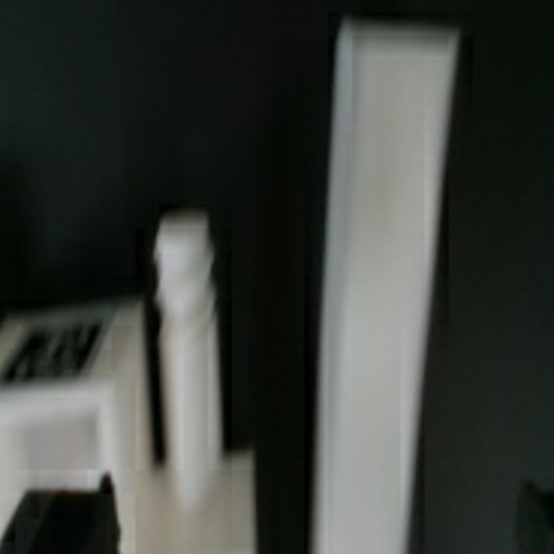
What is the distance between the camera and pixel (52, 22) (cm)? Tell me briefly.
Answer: 12.7 cm, roughly.
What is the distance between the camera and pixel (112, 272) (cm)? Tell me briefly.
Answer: 14.0 cm, roughly.
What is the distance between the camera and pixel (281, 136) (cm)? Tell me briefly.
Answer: 13.6 cm, roughly.
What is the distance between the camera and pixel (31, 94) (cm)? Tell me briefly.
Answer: 13.0 cm, roughly.
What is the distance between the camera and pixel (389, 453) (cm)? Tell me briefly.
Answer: 12.4 cm, roughly.
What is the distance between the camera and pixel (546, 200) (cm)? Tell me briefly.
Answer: 14.3 cm, roughly.
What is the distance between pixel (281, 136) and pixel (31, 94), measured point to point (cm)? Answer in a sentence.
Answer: It comes to 6.8 cm.
